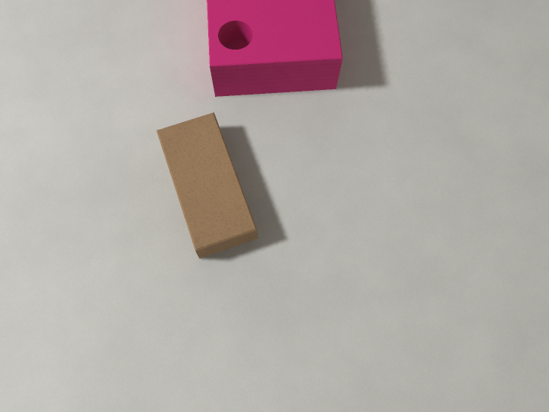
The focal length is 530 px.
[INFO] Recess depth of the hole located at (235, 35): 0.7 in
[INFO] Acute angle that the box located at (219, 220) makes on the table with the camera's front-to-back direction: 22°
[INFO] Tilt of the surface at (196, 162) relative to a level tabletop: 0°
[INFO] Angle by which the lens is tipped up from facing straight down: 19°
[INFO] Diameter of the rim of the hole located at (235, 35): 0.7 in
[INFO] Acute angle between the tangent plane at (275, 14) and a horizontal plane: 0°
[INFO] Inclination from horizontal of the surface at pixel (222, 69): 89°
